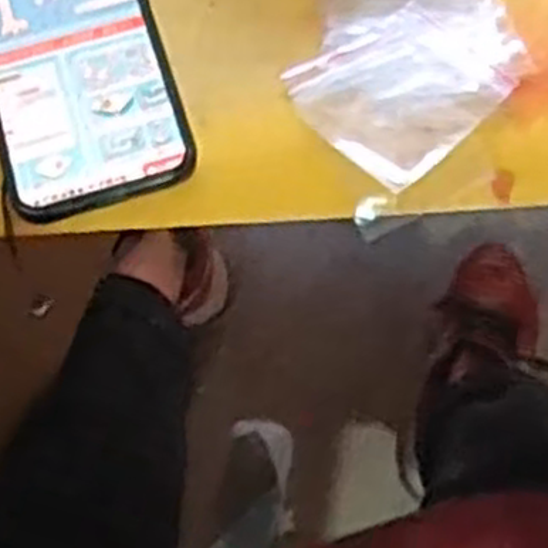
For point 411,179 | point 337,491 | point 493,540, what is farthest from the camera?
point 337,491

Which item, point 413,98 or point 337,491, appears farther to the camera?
point 337,491

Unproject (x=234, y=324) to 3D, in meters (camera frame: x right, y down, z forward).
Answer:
(-0.043, 0.054, 1.157)

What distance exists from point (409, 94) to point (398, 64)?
0.015 m

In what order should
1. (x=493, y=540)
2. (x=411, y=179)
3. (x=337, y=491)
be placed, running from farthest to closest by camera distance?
(x=337, y=491) > (x=493, y=540) > (x=411, y=179)

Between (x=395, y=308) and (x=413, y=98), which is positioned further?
(x=395, y=308)

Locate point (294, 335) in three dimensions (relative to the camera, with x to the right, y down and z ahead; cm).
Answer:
(2.3, 6.7, 117.8)

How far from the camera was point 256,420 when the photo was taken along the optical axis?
110.7cm

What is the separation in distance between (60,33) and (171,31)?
48 mm

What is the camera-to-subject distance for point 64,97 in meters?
0.431

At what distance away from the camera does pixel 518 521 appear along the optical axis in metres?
0.568

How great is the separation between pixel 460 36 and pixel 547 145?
6.1 centimetres

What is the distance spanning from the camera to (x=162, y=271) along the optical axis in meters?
1.038

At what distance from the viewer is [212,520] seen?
1084 mm

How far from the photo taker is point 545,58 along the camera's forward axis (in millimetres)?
451

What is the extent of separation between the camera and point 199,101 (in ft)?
1.431

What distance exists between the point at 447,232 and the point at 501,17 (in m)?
0.768

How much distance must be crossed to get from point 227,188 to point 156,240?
0.624 metres

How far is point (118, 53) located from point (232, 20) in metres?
0.056

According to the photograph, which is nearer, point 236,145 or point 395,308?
point 236,145

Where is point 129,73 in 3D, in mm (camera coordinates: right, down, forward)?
(-61, -85, 435)

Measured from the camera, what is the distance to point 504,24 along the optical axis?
0.453 m

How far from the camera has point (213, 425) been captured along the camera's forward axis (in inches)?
45.22
